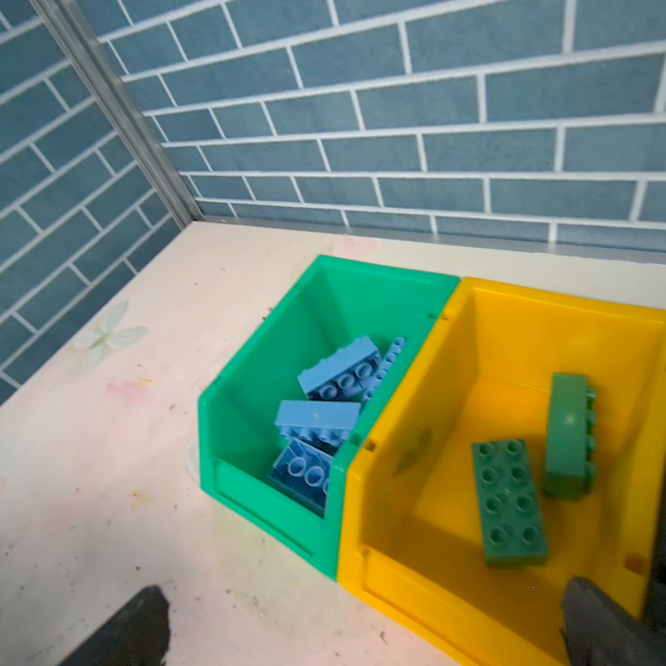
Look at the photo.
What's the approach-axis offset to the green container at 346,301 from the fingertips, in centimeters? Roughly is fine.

26 cm forward.

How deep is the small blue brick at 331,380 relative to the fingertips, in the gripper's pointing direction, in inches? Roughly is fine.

The small blue brick at 331,380 is 9 in ahead.

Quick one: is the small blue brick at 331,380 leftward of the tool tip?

Yep.

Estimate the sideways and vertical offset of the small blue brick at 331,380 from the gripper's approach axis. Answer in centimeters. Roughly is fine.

Go 2 cm left and 6 cm down.

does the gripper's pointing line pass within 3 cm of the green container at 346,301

Yep.

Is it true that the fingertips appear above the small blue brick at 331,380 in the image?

Nope.

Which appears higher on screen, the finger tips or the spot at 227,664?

The finger tips are higher in the picture.

